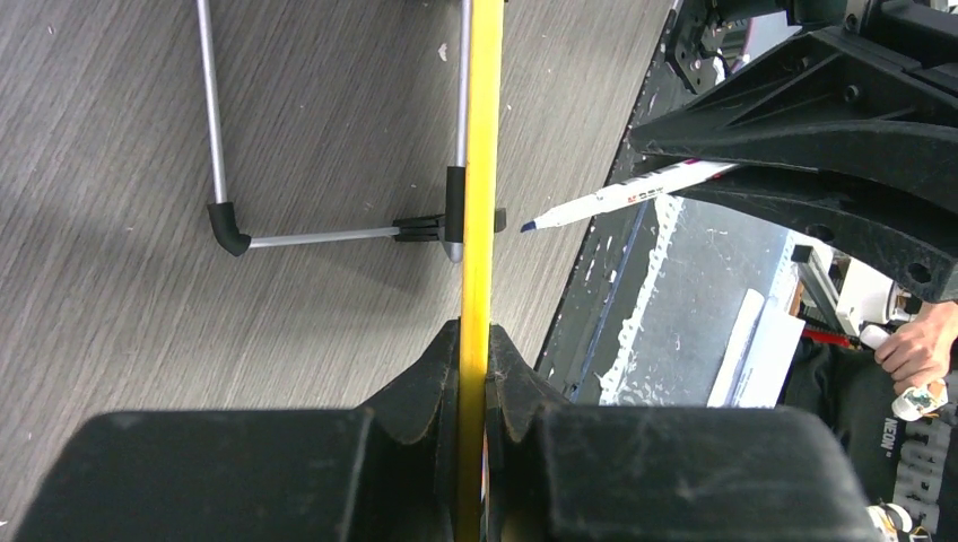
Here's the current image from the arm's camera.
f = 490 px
In the approach direction, what's the distance between the fingertips and the marker seen at column 656, row 183, in cm? No need to be exact.

7

Sideways, where's the marker seen at column 656, row 183 compared to the fingertips, in cm? No need to be exact. Positive means right.

7

